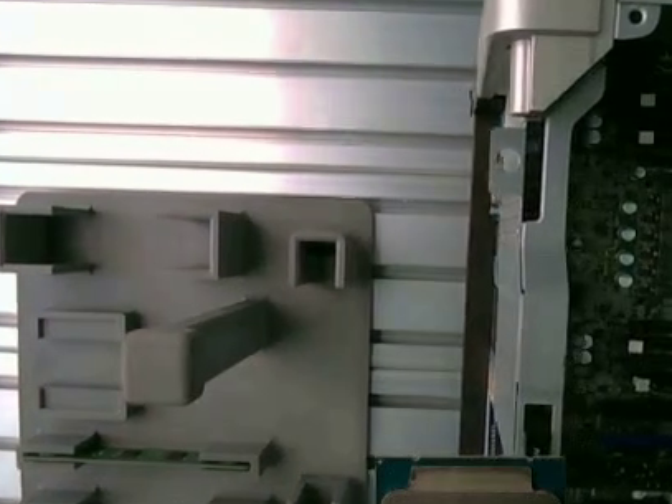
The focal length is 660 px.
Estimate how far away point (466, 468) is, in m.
0.160
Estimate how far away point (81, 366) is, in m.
0.401
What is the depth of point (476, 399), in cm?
38.7
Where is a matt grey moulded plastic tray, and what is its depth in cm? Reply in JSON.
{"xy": [197, 326], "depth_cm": 28.7}
